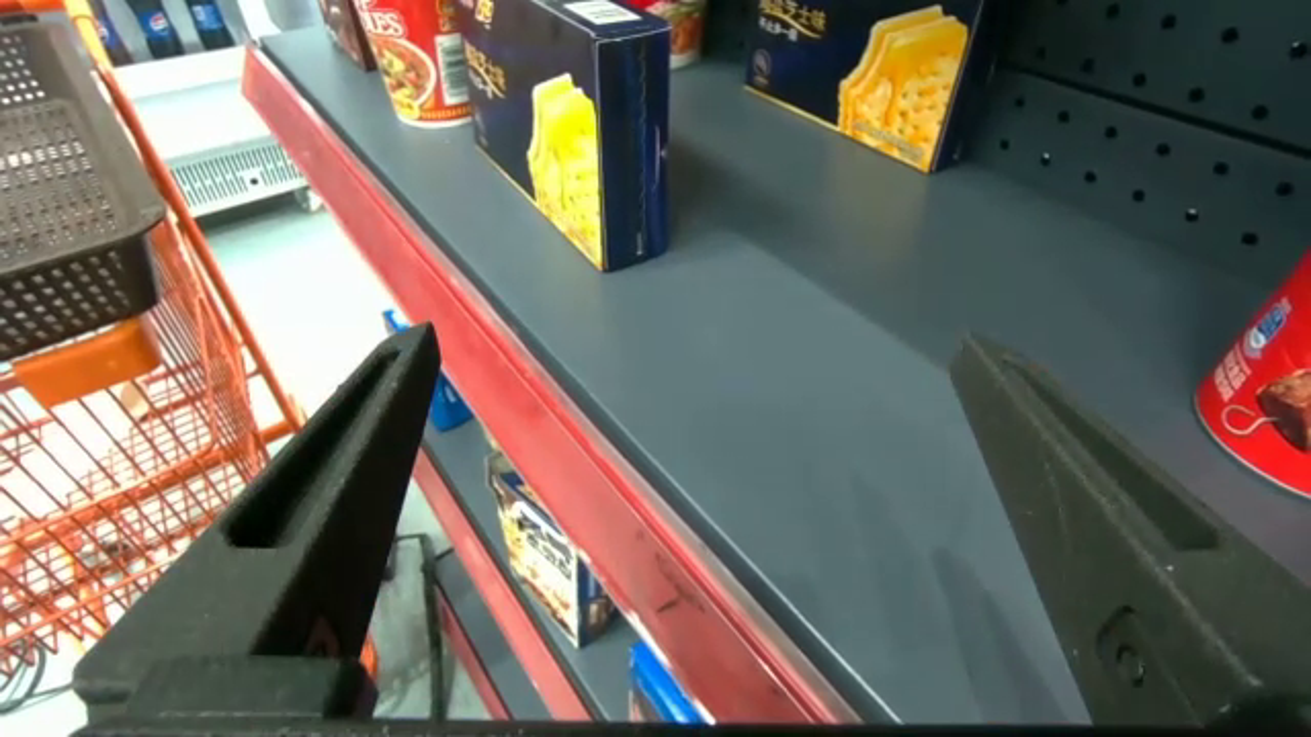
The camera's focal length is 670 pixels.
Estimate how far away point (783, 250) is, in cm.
33.1
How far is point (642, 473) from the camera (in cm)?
24.4
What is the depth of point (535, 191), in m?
0.36
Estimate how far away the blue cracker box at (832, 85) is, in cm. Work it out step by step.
Actual size: about 15.8 cm
Edges: (748, 85), (982, 85)
Apparent size = 982 - 748 = 234 px
Distance = focal length * actual size / apparent size = 670 * 15.8 / 234 = 45.2 cm
